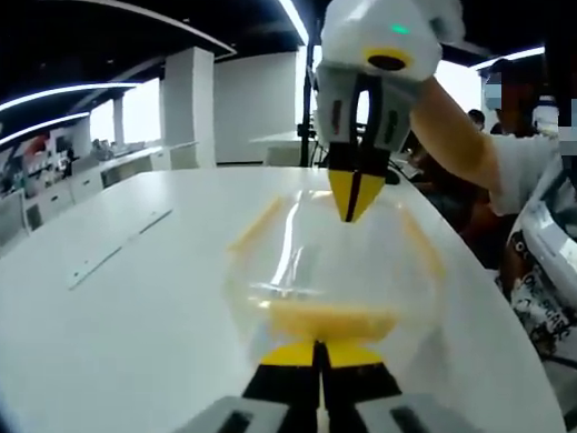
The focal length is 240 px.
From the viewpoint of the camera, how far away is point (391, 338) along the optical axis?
0.16 metres

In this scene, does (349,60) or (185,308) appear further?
(185,308)

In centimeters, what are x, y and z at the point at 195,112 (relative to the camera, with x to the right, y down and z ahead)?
(-168.3, -182.9, 362.2)

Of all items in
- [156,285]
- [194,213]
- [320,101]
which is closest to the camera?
[320,101]

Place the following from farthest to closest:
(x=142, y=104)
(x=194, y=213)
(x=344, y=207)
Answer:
(x=142, y=104) > (x=194, y=213) > (x=344, y=207)

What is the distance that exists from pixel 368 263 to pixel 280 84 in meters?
4.67

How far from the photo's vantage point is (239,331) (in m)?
0.18

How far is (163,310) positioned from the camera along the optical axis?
0.669 ft

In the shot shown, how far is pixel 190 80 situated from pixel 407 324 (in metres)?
4.50

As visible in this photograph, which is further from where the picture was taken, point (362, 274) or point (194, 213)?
point (194, 213)

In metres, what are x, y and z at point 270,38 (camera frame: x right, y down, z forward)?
(-0.454, -3.384, 3.498)

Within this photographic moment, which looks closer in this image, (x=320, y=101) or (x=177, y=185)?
(x=320, y=101)

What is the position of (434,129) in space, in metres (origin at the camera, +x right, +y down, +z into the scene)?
(0.190, -0.121, 0.254)

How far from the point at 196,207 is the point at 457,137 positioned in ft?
1.64

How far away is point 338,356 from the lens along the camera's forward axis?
0.08 meters

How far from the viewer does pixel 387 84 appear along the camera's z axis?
14.8 centimetres

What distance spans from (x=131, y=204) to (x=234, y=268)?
47.4 cm

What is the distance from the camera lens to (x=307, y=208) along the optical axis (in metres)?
0.45

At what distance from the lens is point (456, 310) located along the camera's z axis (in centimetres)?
17.6

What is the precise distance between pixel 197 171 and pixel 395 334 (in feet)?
2.94

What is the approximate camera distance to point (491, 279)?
0.21 meters

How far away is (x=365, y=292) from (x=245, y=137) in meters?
4.80

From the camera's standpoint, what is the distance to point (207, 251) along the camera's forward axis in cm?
31.2
